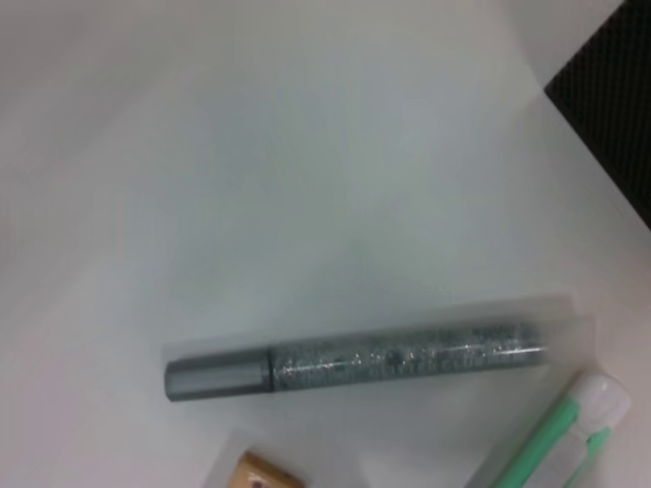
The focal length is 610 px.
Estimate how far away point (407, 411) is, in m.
0.194
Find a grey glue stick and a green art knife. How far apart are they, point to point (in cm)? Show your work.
Grey glue stick: pixel (366, 362), depth ≈ 18.7 cm
Green art knife: pixel (558, 437), depth ≈ 18.2 cm
Offset in the image plane ≈ 6.0 cm
Depth offset = 18.7 - 18.2 = 0.5 cm
Total distance = √(offset in the image plane² + depth offset²) = √(6.0² + 0.5²) = 6.0 cm
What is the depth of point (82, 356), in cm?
19.9
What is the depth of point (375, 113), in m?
0.204
